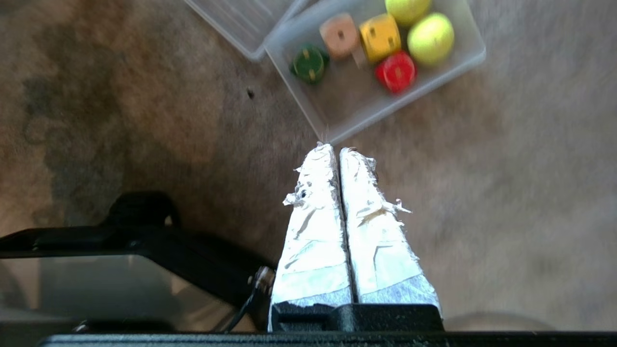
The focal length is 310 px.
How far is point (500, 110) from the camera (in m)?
0.524
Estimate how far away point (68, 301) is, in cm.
38.0
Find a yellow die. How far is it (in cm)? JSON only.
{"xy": [380, 34], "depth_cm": 45.1}
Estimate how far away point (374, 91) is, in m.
0.521
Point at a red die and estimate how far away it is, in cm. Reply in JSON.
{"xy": [395, 71], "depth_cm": 46.6}
